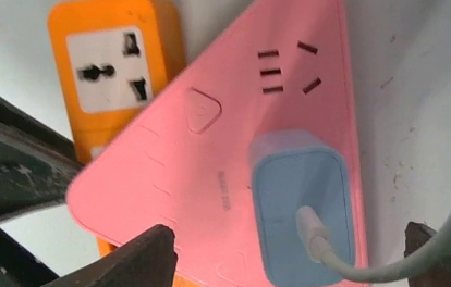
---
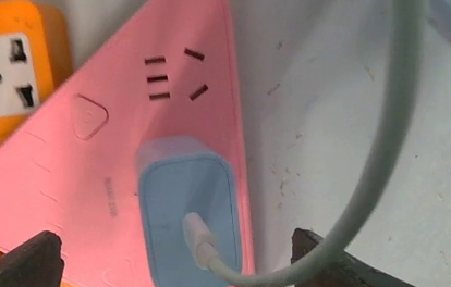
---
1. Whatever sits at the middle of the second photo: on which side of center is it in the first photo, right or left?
Right.
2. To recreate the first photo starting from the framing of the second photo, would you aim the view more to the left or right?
Left.
